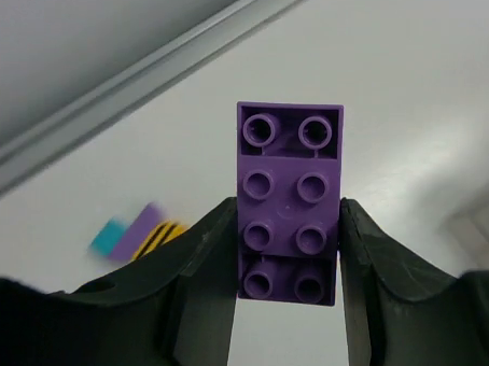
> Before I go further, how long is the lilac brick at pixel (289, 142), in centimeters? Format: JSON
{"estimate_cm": 6.1}
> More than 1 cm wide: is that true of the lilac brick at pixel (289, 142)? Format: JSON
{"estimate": true}
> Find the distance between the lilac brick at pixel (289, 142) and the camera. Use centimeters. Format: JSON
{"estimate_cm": 13.0}
